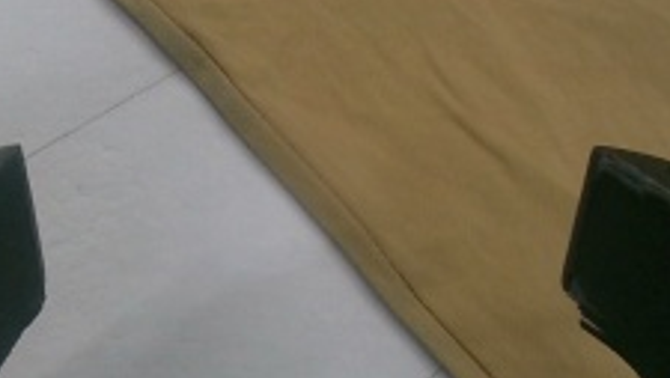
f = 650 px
**Taking depth into account, what's the distance between the spot at (x=75, y=314) and the spot at (x=611, y=105)? Roughly is fine. Use a full sentence.**
The spot at (x=75, y=314) and the spot at (x=611, y=105) sit about 140 millimetres from each other.

**depth of the spot at (x=7, y=349)
Roughly is fine. Use a full sentence.**
The spot at (x=7, y=349) appears at a camera distance of 82 millimetres.

**I'm checking: the spot at (x=611, y=105) further than 320 millimetres from the camera? (yes/no)**
No

**How far away does the spot at (x=635, y=22) sit from the point where this was shot? Roughly is fine. Tell me briefly.**
The spot at (x=635, y=22) sits 189 millimetres from the camera.

**From the camera, how far is the spot at (x=248, y=376)? Roughly is fine. Use a full sentence.**
From where the picture was taken, the spot at (x=248, y=376) is about 124 millimetres away.

**Checking: how far is the spot at (x=361, y=311) from my camera right now? Roughly is fine. Use a full sentence.**
The distance from the camera to the spot at (x=361, y=311) comes out to 136 millimetres.

**As seen in the photo, which lies farther from the camera: the spot at (x=75, y=314) or the spot at (x=320, y=233)? Use a full sentence.**
Out of the spot at (x=75, y=314) and the spot at (x=320, y=233), the one further from the camera is the spot at (x=320, y=233).

**What is the direct line distance between the spot at (x=320, y=233) and the spot at (x=361, y=311)? Roughly is fine. Use a full sentence.**
From the spot at (x=320, y=233) to the spot at (x=361, y=311) it is 20 millimetres.

